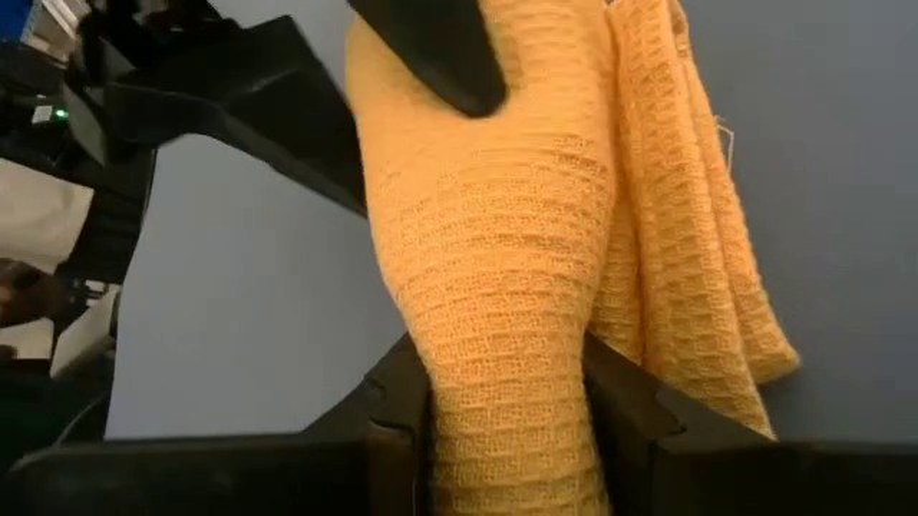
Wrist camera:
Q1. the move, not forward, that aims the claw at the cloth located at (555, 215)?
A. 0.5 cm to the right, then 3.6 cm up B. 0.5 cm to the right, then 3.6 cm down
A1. A.

